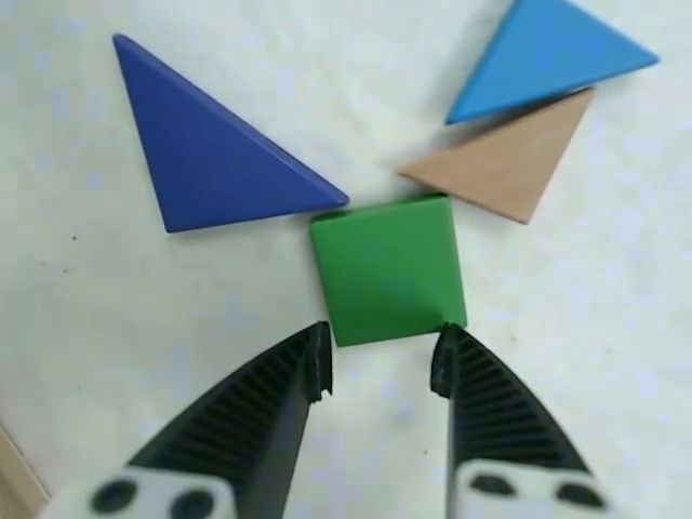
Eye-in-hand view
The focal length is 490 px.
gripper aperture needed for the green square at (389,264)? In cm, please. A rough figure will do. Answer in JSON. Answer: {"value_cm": 4}
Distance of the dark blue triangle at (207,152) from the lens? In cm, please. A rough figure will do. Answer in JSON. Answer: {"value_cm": 12}
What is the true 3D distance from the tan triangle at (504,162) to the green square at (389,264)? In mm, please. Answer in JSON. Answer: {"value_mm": 36}
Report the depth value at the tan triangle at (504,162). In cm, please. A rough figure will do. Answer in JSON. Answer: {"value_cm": 11}
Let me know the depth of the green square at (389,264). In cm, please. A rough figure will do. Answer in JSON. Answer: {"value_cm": 12}
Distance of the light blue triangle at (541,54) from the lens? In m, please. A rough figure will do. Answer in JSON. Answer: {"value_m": 0.10}
